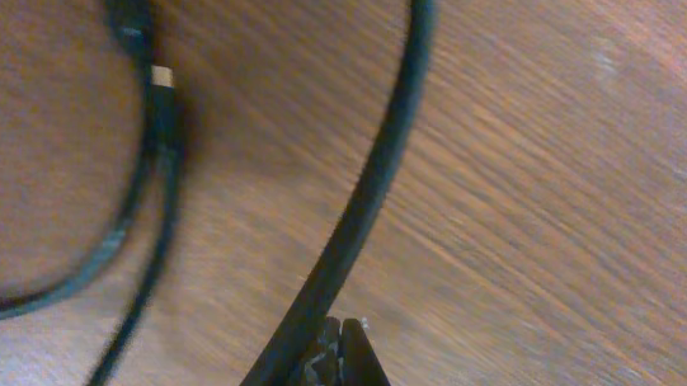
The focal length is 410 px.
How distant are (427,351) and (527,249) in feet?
0.170

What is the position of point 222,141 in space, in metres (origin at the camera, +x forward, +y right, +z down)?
(0.154, -0.045, -0.019)

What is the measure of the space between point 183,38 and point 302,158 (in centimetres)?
6.5

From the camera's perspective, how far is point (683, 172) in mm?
152

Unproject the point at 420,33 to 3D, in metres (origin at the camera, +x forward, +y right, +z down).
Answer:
(0.156, 0.029, -0.060)

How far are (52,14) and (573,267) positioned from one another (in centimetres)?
21.8

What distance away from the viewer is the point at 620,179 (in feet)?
0.497

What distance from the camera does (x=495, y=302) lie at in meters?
0.147

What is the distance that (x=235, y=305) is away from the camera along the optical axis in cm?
14.8

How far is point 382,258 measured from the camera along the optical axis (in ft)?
0.490

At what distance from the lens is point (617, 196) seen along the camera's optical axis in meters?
0.151

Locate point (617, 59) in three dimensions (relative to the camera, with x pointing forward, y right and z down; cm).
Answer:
(15.6, 10.5, -5.2)

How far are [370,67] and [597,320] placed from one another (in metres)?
0.125

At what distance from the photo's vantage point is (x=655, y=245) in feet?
0.489

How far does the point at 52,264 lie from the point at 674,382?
0.228 metres

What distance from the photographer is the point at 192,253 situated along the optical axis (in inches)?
5.89

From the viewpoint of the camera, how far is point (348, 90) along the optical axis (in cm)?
15.5

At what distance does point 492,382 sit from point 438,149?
0.086 m
